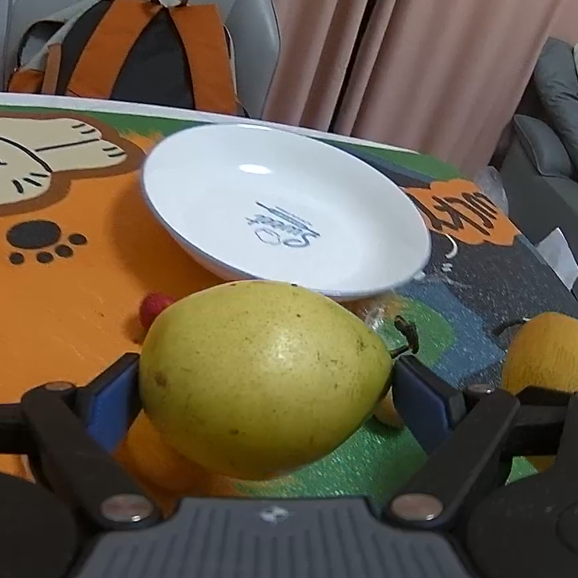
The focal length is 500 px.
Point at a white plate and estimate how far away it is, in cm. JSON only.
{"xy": [260, 202], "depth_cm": 39.0}
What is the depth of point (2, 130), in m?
0.393
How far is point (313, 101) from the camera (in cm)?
169.5
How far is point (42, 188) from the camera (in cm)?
34.3
